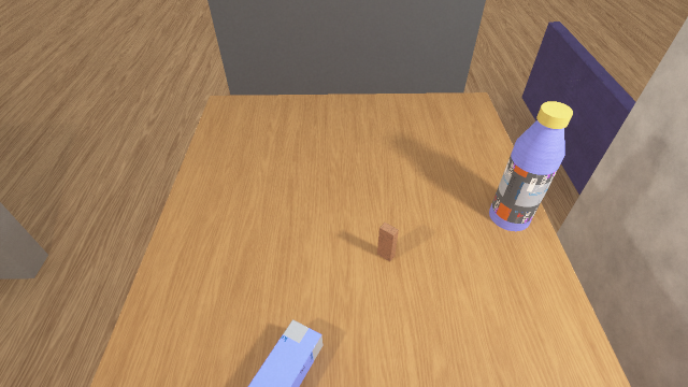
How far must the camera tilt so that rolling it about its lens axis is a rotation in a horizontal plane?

About 44 degrees.

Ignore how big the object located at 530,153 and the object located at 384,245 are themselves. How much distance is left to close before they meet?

About 14 cm.

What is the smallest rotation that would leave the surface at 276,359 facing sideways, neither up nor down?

About 90 degrees.

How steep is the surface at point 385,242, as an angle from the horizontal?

About 90 degrees.

